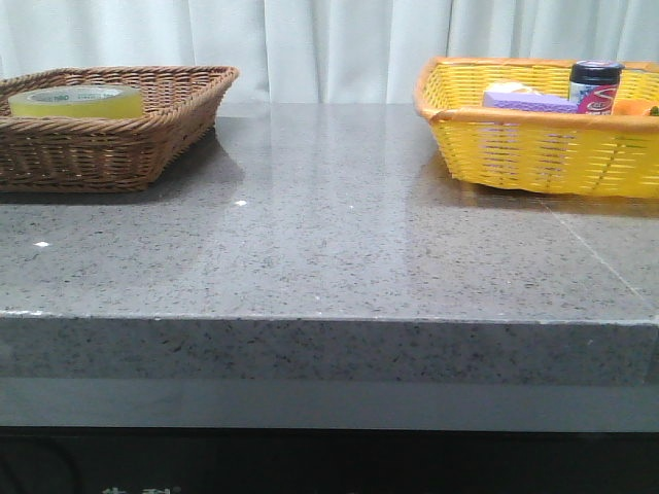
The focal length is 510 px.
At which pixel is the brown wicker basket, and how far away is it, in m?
(38, 153), 0.381 m
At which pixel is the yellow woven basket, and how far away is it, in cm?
(528, 150), 35.9 cm
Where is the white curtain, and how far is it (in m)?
(281, 51), 0.798 m
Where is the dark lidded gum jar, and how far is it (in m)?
(592, 82), 0.522 m
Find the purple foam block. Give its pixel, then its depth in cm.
(499, 101), 38.7 cm
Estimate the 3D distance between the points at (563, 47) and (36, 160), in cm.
76.5
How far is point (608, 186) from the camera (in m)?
0.366
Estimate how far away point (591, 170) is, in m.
0.357
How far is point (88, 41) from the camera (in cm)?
81.7
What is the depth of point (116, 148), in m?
0.377
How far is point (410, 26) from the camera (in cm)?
78.3
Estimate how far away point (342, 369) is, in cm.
26.1
